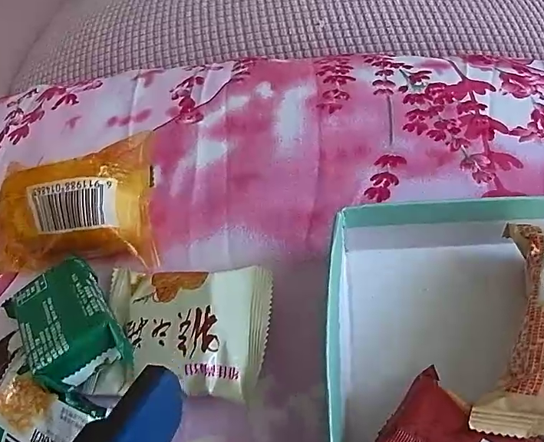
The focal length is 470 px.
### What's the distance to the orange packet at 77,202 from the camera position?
0.208 m

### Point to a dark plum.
dark plum not visible

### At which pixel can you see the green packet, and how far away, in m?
64,325, 0.177 m

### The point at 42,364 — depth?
0.163 m

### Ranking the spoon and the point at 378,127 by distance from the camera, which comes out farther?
no spoon visible

